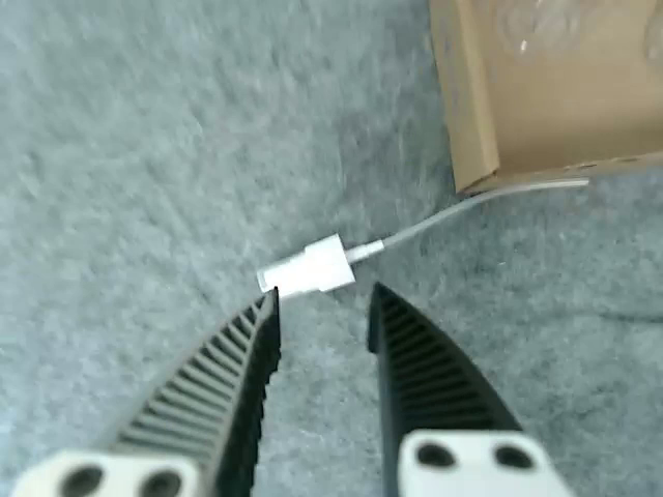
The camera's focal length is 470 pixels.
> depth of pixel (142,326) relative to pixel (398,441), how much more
It's 14.1 cm farther away.
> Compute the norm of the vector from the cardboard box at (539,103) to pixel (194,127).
My estimate is 15.9 cm.
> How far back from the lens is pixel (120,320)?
Around 22.4 cm.
